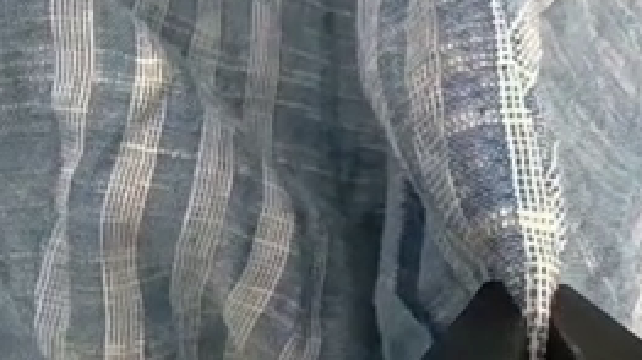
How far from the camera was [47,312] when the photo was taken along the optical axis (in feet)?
0.565

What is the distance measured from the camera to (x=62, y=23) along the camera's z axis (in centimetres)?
17.1

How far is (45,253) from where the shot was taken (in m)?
0.173

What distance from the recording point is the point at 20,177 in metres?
0.172

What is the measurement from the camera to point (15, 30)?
0.170m

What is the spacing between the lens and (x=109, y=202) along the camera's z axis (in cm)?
17.4

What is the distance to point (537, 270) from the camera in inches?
3.92

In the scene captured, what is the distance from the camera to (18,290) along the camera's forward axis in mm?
171

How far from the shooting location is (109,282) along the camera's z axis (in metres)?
0.175
